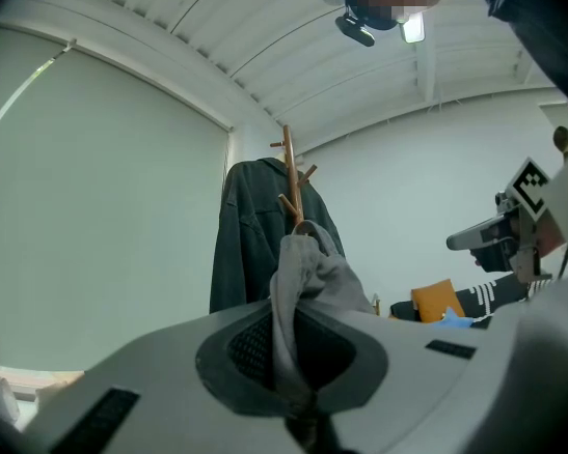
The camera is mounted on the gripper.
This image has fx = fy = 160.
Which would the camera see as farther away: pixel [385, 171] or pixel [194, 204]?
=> pixel [385, 171]
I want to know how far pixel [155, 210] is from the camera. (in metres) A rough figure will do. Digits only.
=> 0.8
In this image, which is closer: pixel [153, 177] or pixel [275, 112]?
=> pixel [153, 177]
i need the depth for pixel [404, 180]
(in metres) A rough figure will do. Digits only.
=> 1.4
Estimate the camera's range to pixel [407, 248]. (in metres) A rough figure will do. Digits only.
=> 1.4
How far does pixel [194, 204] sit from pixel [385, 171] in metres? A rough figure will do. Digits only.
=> 2.0
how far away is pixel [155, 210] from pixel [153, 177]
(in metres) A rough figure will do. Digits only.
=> 0.2
